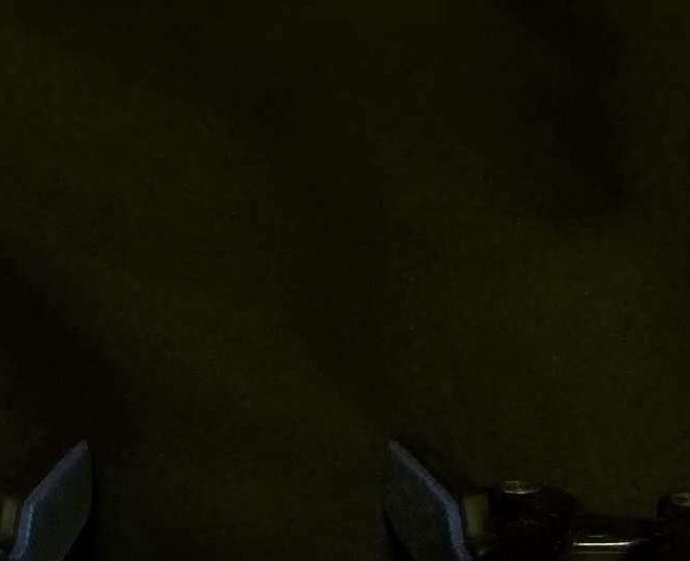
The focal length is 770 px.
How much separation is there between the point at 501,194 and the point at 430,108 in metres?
0.019

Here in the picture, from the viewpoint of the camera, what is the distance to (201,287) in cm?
11.9

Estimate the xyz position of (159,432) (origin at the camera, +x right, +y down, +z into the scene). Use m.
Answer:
(-0.028, 0.024, 0.116)

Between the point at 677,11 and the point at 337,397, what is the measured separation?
9.9 centimetres

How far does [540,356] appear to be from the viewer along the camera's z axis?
0.421ft

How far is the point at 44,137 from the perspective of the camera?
0.115m

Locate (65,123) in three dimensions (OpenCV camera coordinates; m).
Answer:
(-0.044, -0.025, 0.115)

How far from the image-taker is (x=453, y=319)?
12.6cm

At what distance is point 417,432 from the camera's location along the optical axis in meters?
0.123

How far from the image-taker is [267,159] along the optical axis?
0.121 meters

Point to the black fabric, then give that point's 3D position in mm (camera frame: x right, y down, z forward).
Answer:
[233,62], at (-17, -35, 121)

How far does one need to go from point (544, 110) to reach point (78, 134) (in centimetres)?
7.8

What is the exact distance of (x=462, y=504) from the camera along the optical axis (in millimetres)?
94

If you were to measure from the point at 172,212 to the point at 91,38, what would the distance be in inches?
1.25

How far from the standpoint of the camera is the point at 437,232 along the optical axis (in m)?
0.126
